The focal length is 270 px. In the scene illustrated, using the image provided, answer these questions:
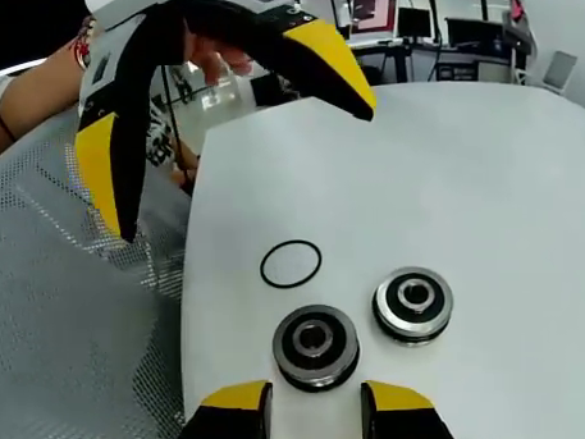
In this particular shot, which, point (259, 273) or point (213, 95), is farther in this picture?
point (213, 95)

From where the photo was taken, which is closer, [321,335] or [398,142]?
[321,335]

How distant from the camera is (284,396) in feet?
0.379

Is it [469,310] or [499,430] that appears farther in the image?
[469,310]

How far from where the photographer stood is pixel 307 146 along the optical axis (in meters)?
0.339

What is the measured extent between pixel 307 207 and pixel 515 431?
8.71 inches

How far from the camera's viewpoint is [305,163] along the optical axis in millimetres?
303

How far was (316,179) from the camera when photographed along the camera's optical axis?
0.269 meters

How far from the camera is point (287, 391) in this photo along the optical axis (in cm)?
11.7

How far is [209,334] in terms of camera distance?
15.4 centimetres

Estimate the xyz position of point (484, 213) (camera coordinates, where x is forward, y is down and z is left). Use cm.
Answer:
(18.3, -1.0, -15.7)

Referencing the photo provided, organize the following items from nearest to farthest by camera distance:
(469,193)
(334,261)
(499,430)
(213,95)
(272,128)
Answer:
(499,430)
(334,261)
(469,193)
(272,128)
(213,95)

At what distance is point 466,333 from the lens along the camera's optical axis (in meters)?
0.116

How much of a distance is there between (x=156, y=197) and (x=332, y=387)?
0.262 m

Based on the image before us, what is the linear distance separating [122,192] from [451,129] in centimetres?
38.2

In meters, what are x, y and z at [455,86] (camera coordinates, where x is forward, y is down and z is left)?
(0.536, -0.352, -0.395)

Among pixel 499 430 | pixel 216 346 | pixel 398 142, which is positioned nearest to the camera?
pixel 499 430

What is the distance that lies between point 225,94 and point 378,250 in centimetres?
477.6

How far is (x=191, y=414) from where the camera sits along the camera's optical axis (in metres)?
0.114

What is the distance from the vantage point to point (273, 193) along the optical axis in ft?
0.866

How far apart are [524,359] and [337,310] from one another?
0.368 ft

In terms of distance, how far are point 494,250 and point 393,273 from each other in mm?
88

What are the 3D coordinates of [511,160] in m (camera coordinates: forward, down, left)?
(0.238, -0.079, -0.253)
